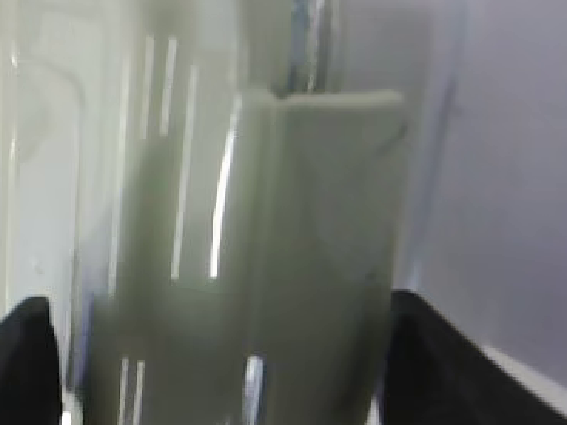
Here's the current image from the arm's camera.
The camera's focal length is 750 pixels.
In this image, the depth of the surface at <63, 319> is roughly twelve centimetres.
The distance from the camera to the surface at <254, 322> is nine centimetres.
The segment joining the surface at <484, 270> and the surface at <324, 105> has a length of five centimetres.
